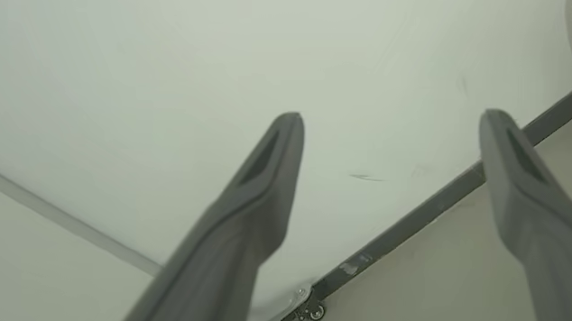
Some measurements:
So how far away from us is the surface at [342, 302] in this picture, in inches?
41 inches
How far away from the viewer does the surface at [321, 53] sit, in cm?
75 centimeters
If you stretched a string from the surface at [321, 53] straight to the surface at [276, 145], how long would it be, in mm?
677 millimeters
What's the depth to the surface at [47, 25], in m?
0.81 meters
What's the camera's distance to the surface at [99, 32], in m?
0.80 meters
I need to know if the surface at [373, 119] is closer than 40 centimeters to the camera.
No
